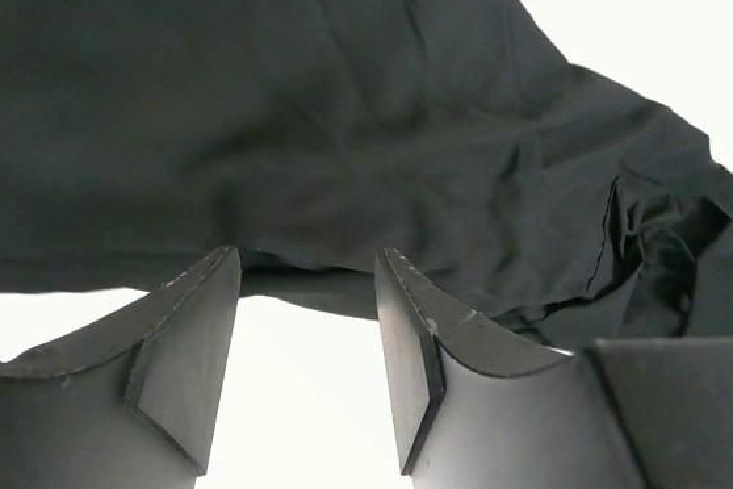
Measured against the claw, the dark cloth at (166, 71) lies left.
The dark cloth appears at a camera distance of 23 cm.
